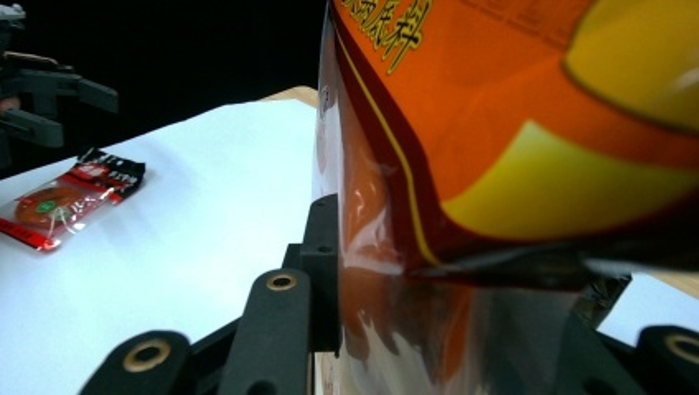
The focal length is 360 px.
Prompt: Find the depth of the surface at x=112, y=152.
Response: 0.525 meters.

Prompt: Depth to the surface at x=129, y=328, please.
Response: 0.306 meters.

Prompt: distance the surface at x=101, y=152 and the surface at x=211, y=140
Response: 0.148 meters.

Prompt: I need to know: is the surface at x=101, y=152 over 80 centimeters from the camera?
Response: No.

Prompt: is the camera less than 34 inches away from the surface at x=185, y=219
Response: Yes.

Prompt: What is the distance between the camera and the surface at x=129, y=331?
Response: 0.304 meters.

